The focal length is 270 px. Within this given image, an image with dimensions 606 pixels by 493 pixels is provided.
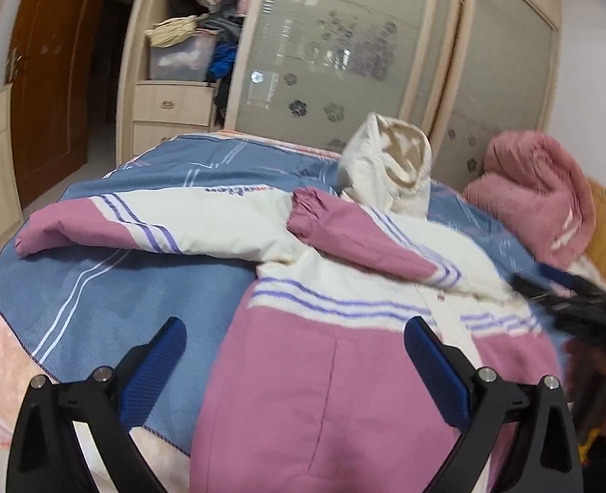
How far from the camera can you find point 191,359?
19.8 centimetres

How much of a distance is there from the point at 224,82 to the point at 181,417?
121.3 centimetres

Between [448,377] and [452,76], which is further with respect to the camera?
[452,76]

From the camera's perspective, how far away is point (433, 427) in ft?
0.610

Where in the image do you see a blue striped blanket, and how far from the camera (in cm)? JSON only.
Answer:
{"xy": [99, 304], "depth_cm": 20.7}

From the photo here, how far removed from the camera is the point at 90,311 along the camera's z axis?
196 mm

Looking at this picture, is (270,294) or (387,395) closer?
(387,395)

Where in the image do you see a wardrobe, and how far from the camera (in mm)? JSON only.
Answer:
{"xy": [336, 54], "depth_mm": 919}

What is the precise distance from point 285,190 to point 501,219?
0.885 metres

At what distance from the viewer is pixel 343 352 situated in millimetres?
235

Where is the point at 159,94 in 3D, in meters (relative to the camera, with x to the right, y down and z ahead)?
(-0.679, -0.726, 0.988)

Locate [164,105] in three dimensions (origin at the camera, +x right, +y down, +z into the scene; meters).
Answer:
(-0.656, -0.673, 1.022)

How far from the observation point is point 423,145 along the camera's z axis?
552 millimetres

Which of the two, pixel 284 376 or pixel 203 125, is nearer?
pixel 284 376

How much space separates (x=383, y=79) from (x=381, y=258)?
3.290 ft

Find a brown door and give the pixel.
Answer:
(50, 76)

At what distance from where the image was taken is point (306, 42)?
88.3cm

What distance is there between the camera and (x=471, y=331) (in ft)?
1.022

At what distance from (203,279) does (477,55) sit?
1.529 metres

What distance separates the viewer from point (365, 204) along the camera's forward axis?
52.3cm

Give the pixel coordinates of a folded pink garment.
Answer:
[540, 193]
